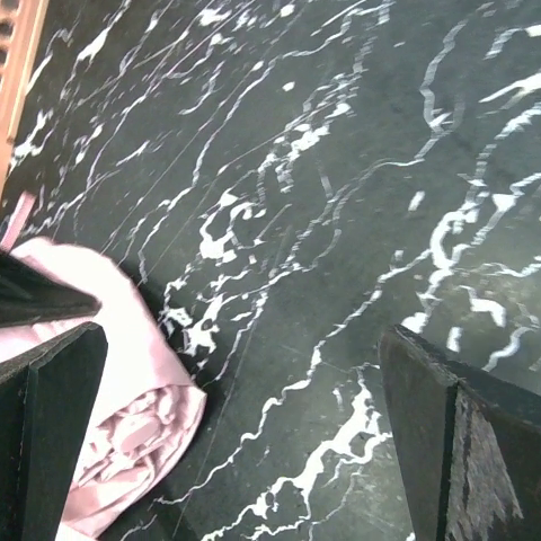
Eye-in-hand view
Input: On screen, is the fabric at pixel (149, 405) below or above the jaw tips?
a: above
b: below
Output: b: below
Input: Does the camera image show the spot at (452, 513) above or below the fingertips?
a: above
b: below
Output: b: below
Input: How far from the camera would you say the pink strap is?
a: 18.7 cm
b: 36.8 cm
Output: b: 36.8 cm
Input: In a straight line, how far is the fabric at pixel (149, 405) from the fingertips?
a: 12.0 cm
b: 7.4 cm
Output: a: 12.0 cm
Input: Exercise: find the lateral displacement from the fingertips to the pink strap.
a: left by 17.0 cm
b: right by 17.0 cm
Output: a: left by 17.0 cm
